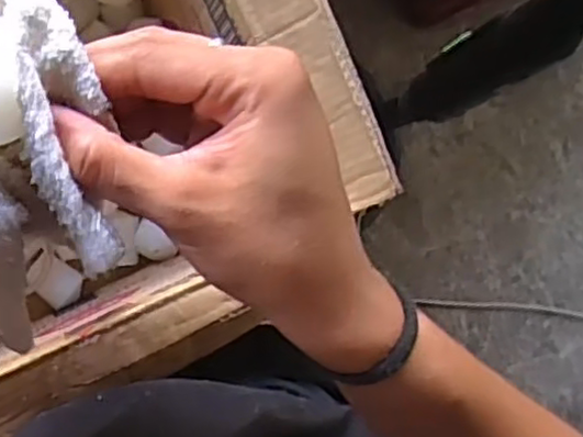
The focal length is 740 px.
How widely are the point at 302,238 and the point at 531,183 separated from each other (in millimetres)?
1544

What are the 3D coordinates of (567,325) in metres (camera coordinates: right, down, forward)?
(0.546, 0.224, 1.704)

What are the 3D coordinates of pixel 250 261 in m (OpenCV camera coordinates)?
(-0.014, 0.014, 0.244)

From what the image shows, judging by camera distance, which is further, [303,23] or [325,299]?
[303,23]

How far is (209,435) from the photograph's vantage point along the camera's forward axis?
0.327m

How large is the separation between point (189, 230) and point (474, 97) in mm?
722

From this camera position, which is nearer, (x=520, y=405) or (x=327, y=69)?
(x=520, y=405)

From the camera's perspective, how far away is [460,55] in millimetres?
888

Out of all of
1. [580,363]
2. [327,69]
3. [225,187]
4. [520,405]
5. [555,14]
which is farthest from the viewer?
[580,363]

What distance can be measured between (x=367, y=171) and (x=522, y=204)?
1321 mm

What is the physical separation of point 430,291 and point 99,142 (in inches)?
56.86

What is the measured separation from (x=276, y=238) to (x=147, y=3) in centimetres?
45.0

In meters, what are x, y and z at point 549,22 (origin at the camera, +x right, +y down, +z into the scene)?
(0.227, -0.180, 0.765)

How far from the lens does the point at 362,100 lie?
0.448 meters

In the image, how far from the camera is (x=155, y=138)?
0.298 meters

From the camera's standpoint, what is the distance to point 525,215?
170.3 cm

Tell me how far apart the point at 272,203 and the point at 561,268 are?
1579 millimetres

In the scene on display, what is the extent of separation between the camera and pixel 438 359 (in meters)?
0.286

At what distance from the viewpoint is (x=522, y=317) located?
1674mm

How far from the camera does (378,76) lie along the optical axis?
1.733 m

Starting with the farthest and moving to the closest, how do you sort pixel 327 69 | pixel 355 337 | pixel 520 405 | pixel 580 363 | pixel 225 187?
pixel 580 363 > pixel 327 69 > pixel 520 405 > pixel 355 337 > pixel 225 187

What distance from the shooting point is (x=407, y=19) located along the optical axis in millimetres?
1672

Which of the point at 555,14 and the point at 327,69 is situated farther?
the point at 555,14
